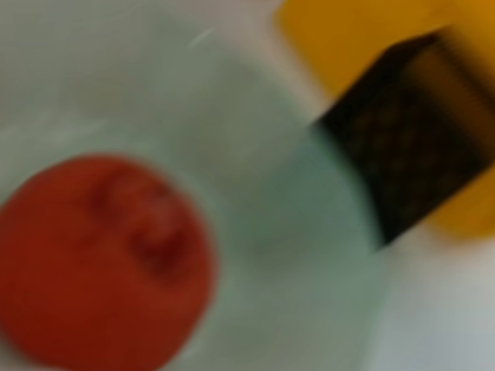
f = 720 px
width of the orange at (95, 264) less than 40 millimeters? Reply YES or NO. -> NO.
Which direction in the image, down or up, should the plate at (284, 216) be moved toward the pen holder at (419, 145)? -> Up.
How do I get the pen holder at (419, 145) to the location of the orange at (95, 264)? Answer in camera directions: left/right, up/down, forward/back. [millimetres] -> Left: 134 millimeters, down: 50 millimeters and back: 110 millimeters.
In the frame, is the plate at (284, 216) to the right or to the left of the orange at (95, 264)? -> Right.
